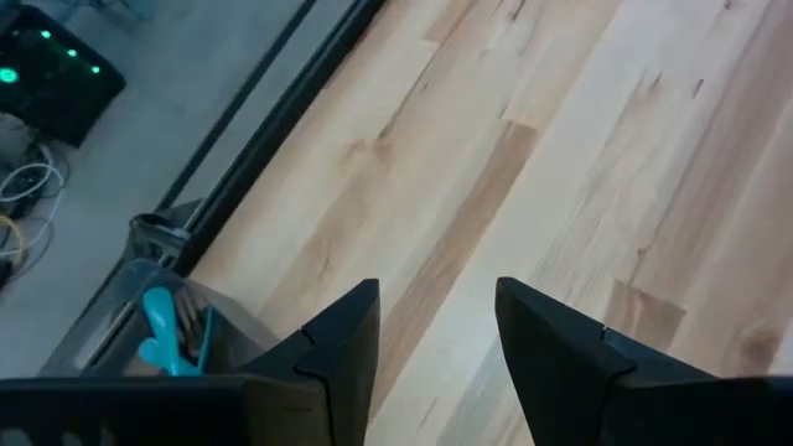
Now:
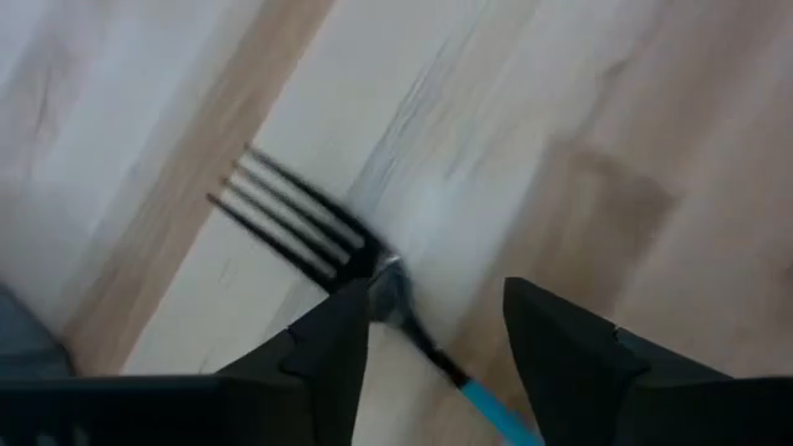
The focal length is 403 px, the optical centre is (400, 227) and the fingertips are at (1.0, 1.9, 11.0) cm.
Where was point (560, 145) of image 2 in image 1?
[621, 285]
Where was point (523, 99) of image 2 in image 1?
[600, 261]
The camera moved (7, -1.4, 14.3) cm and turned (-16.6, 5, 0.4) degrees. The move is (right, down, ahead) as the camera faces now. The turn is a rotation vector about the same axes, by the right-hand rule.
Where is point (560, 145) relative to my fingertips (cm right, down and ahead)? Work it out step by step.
Match in image 1: (621, 285)
Lens distortion: small, but the parallax is too slight for a reliable depth
Depth ≈ 12.8 cm
Right of the camera = (x - centre x) · depth / focal length = (560 - 400) · 12.8 / 403 = 5.1 cm
Down from the camera = (y - centre y) · depth / focal length = (145 - 227) · 12.8 / 403 = -2.6 cm
Offset = (right, down, depth) - fingertips = (5.1, -2.6, 12.8) - (1.0, 1.9, 11.0) = (4.1, -4.5, 1.8) cm
Is that point where the fingertips would close? no
